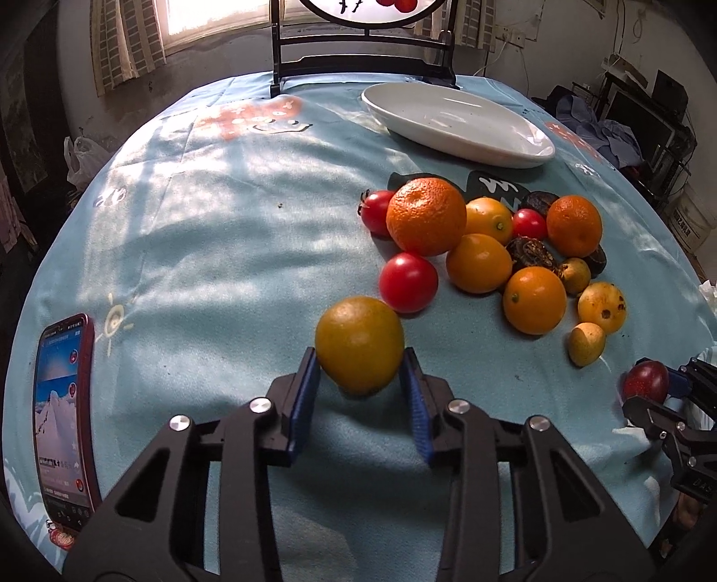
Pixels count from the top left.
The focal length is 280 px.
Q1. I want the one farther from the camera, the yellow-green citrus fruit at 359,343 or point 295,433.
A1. The yellow-green citrus fruit at 359,343.

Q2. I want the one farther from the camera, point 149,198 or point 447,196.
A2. Point 149,198.

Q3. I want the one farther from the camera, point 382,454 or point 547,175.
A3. Point 547,175.

